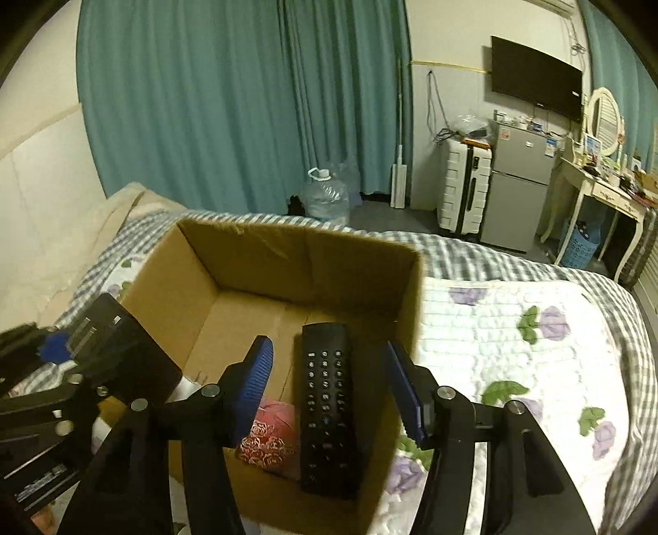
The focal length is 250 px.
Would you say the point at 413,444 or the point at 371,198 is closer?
the point at 413,444

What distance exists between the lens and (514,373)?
0.581 ft

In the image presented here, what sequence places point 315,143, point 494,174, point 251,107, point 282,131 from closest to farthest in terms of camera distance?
1. point 494,174
2. point 251,107
3. point 282,131
4. point 315,143

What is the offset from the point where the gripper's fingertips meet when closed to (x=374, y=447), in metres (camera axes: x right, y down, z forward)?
(0.033, 0.092, 0.027)

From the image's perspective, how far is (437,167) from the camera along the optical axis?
1.610 metres

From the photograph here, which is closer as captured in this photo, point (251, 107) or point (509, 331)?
point (509, 331)

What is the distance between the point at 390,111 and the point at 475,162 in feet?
2.575

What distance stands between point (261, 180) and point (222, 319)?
4.947 ft

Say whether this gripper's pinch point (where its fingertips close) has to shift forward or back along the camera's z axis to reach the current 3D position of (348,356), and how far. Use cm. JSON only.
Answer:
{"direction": "forward", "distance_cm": 7.9}

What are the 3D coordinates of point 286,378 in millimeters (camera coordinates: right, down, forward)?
(-38, 94, 218)

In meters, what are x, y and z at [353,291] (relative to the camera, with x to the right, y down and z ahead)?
(0.022, 0.014, 0.222)

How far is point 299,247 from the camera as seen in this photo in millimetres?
194

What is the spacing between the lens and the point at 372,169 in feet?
6.106

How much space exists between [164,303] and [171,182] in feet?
3.566

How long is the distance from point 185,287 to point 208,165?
46.51 inches

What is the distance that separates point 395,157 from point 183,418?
2.006 metres

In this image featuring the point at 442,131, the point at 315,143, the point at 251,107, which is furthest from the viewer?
the point at 315,143

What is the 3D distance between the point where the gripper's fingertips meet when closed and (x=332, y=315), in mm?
124

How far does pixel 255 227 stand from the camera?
0.625 feet

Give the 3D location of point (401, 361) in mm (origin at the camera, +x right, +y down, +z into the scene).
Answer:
(29, 34, 94)

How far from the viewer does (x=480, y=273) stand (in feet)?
0.871

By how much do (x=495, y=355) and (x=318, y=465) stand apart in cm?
18.8

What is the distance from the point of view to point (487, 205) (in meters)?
1.254

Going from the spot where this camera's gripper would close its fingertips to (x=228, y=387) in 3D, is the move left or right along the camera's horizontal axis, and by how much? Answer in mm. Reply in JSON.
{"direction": "left", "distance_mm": 36}

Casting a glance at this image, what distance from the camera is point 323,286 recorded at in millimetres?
229

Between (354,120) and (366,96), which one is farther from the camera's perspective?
(354,120)

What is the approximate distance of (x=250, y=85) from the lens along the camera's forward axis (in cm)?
119.1
